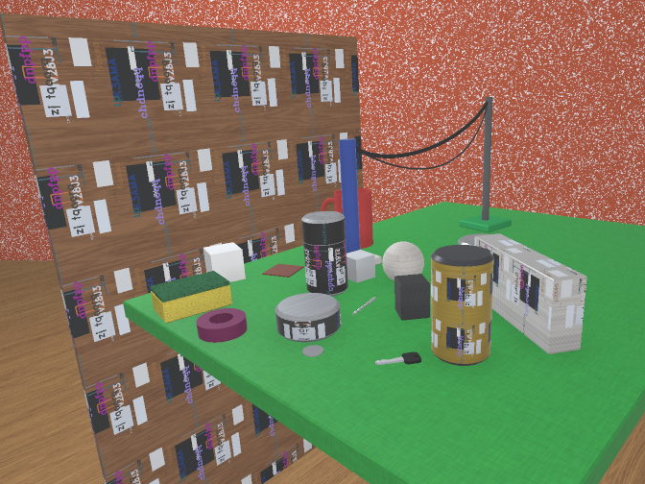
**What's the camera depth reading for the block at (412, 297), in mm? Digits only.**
641

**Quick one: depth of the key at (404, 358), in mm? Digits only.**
548

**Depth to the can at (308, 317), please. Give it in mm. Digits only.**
600

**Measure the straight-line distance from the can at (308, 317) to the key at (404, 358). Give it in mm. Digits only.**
128

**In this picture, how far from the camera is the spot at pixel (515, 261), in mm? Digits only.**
589

